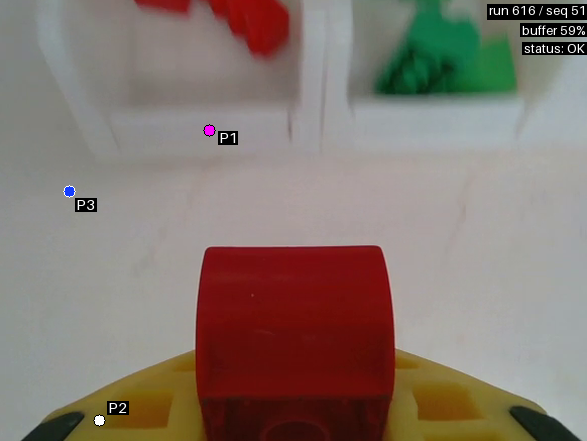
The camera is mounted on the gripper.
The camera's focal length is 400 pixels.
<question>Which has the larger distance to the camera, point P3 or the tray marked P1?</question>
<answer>Point P3.</answer>
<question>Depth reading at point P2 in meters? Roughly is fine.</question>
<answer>Approx. 0.06 metres.</answer>
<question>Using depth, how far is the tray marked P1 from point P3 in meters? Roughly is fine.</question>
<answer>Approx. 0.10 metres.</answer>
